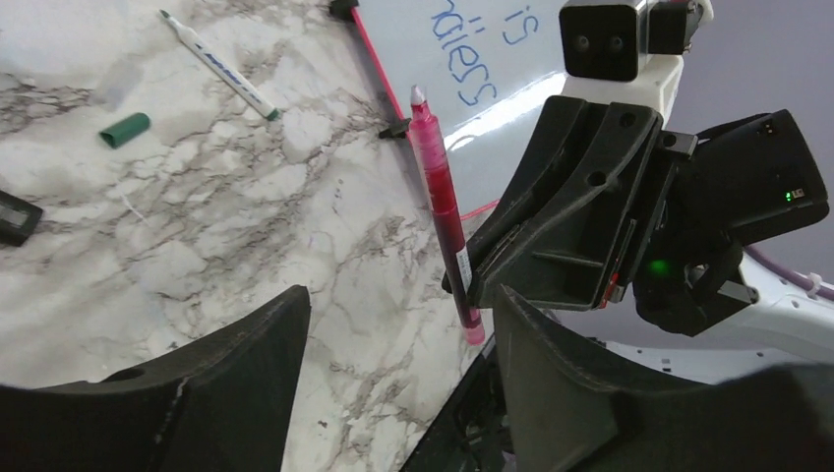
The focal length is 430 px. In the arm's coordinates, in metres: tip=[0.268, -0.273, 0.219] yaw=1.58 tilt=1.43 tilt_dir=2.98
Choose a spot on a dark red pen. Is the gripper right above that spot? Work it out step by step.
Dark red pen: at (424, 128)
Where the gripper would land: (153, 366)
Gap right in the picture ≈ -0.031 m (measured in the arm's xy plane; from this camera angle, the point appears right of the landing spot)
Gap up in the picture ≈ 0.034 m
Picture right, in the arm's axes = (cos(yaw), sin(yaw)) = (cos(1.58), sin(1.58)) = (-0.009, 1.000)
Picture up, in the arm's axes = (-sin(yaw), cos(yaw)) = (-1.000, -0.009)
Move = gap right · picture right + gap up · picture up = -0.031 · (-0.009, 1.000) + 0.034 · (-1.000, -0.009) = (-0.034, -0.031) m
Target = tip + move = (0.268, -0.273) + (-0.034, -0.031) = (0.234, -0.304) m
Length of the move = √((-0.034)² + (-0.031)²) = 0.046 m
Lined up (within 0.02 m)? 0.046 ≥ 0.02, so no
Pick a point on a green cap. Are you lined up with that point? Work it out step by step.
Green cap: at (134, 125)
Where the gripper would land: (153, 366)
Gap right in the picture ≈ -0.058 m
Gap up in the picture ≈ 0.147 m
Picture right, in the arm's axes = (cos(yaw), sin(yaw)) = (cos(1.58), sin(1.58)) = (-0.009, 1.000)
Picture up, in the arm's axes = (-sin(yaw), cos(yaw)) = (-1.000, -0.009)
Move = gap right · picture right + gap up · picture up = -0.058 · (-0.009, 1.000) + 0.147 · (-1.000, -0.009) = (-0.146, -0.059) m
Target = tip + move = (0.268, -0.273) + (-0.146, -0.059) = (0.122, -0.332) m
Length of the move = √((-0.146)² + (-0.059)²) = 0.157 m
Lined up (within 0.02 m)? 0.157 ≥ 0.02, so no
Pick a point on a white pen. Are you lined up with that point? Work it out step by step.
White pen: at (186, 34)
Where the gripper would land: (153, 366)
Gap right in the picture ≈ -0.049 m (measured in the arm's xy plane; from this camera angle, the point appears right of the landing spot)
Gap up in the picture ≈ 0.248 m
Picture right, in the arm's axes = (cos(yaw), sin(yaw)) = (cos(1.58), sin(1.58)) = (-0.009, 1.000)
Picture up, in the arm's axes = (-sin(yaw), cos(yaw)) = (-1.000, -0.009)
Move = gap right · picture right + gap up · picture up = -0.049 · (-0.009, 1.000) + 0.248 · (-1.000, -0.009) = (-0.248, -0.051) m
Target = tip + move = (0.268, -0.273) + (-0.248, -0.051) = (0.020, -0.324) m
Length of the move = √((-0.248)² + (-0.051)²) = 0.253 m
Lined up (within 0.02 m)? 0.253 ≥ 0.02, so no
